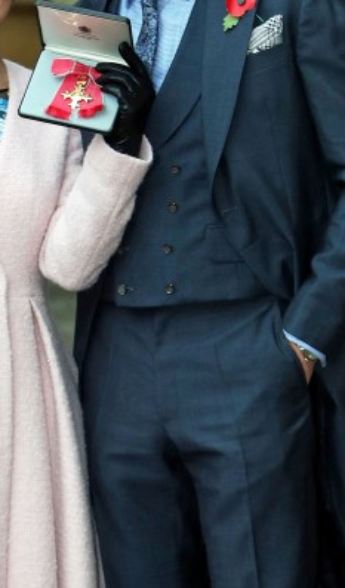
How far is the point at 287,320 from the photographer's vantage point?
21.7ft

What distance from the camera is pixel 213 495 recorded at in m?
6.76

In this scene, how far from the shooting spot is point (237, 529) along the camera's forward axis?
6.74 meters

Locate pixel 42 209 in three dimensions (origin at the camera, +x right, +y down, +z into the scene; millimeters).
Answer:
(-205, -133, 6861)

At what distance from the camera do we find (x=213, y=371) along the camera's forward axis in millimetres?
6665

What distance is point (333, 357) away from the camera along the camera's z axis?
6.76 m

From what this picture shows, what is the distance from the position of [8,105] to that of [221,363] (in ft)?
1.86

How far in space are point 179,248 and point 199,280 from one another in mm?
63

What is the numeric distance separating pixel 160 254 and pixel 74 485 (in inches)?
18.4

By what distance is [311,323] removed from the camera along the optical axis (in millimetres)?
6584

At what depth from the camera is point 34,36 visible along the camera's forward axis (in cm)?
2173

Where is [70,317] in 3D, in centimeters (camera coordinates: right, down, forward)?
(-47, 11, 2014)

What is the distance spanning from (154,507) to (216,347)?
0.33 m

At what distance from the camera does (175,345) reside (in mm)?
6713

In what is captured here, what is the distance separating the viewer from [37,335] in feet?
22.7

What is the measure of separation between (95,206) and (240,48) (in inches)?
13.1

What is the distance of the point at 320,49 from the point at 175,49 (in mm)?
297

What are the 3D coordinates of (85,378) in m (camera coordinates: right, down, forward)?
(-0.14, 0.14, 6.99)
